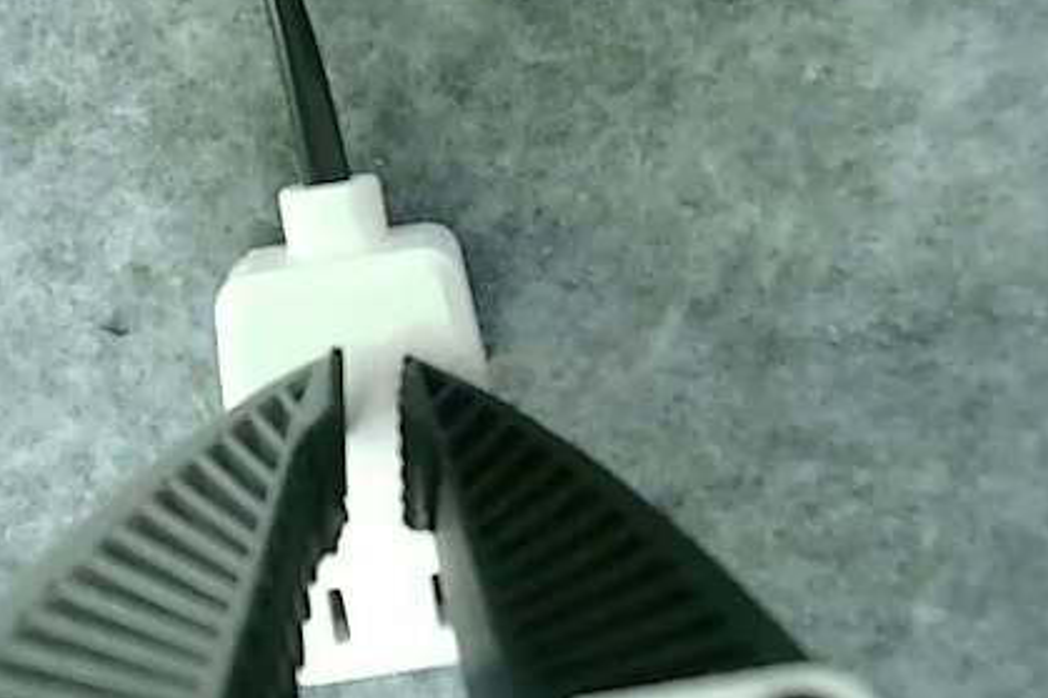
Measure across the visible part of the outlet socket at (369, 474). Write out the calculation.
Physical span ≈ 5.5 cm
Opposite edges: (323, 186), (401, 670)
Apparent span = √((401 - 323)² + (670 - 186)²) = 490 px
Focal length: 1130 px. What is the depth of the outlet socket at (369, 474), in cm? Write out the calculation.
Depth = focal length × physical span / apparent span = 1130 × 5.5 / 490 = 12.7 cm
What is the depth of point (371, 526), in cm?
12.3
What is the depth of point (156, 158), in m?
0.12
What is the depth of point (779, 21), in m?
0.12
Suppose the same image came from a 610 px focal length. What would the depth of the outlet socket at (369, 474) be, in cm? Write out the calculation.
Depth = focal length × physical span / apparent span = 610 × 5.5 / 490 = 6.8 cm
